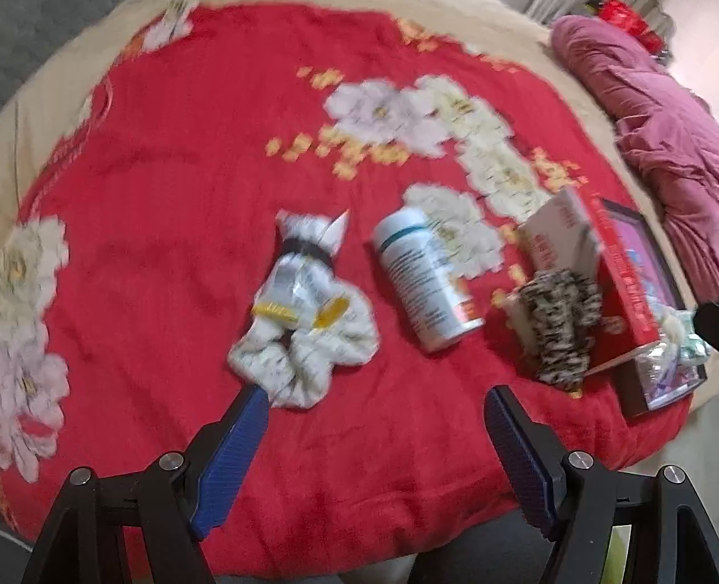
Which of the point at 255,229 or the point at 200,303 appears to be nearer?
the point at 200,303

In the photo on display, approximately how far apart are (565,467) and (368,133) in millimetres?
382

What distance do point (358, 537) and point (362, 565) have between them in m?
0.034

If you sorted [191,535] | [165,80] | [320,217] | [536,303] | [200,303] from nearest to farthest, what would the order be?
[191,535] → [200,303] → [536,303] → [320,217] → [165,80]

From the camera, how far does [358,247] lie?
290 millimetres

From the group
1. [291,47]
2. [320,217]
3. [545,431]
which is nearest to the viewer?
[545,431]

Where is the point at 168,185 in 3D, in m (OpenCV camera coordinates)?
(-0.169, -0.094, 0.266)

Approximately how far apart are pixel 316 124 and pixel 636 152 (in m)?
0.755

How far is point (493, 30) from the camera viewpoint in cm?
82.2

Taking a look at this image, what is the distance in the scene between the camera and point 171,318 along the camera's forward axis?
215mm

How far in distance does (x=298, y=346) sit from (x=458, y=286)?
126 millimetres

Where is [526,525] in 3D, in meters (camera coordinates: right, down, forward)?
(0.132, 0.190, 0.212)

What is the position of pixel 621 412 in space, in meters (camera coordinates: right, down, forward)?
(0.285, 0.132, 0.286)

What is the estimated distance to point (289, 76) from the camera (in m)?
0.391

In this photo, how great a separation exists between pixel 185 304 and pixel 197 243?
5.2 cm

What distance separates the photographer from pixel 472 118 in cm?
45.3

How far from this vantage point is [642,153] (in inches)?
22.47

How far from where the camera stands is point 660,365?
274 millimetres

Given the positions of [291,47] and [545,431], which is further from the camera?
[291,47]

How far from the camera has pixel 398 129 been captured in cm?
39.1

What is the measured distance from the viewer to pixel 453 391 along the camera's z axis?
9.59 inches

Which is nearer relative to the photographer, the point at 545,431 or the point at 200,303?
the point at 545,431
